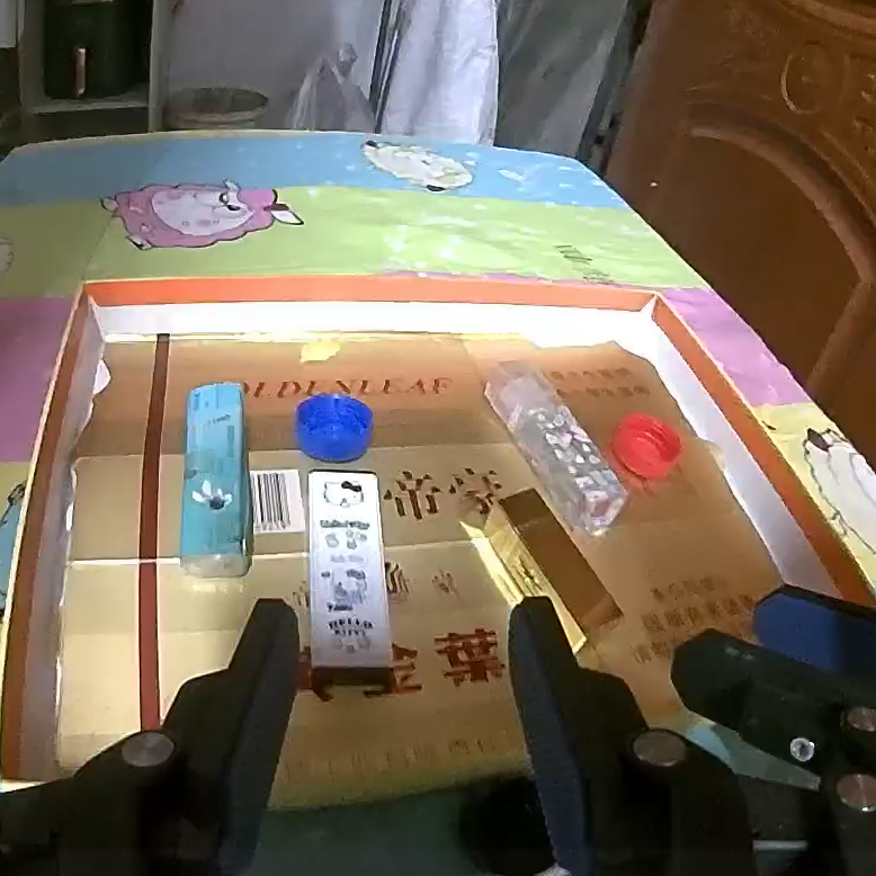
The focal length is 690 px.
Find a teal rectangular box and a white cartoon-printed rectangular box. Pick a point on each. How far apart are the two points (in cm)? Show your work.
Teal rectangular box: pixel (217, 480), depth ≈ 23.3 cm
White cartoon-printed rectangular box: pixel (347, 566), depth ≈ 21.9 cm
Offset in the image plane ≈ 5.3 cm
Depth offset = 23.3 - 21.9 = 1.4 cm
Total distance = √(offset in the image plane² + depth offset²) = √(5.3² + 1.4²) = 5.5 cm
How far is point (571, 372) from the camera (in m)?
0.341
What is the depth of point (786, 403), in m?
0.368
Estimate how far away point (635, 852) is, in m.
0.064
